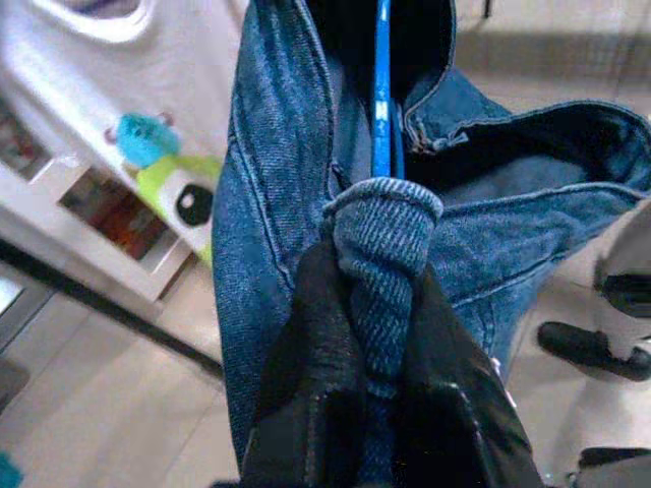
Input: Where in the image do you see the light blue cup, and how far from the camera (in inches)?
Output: The camera can't see the light blue cup from here.
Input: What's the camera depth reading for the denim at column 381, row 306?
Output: About 2.5 in.
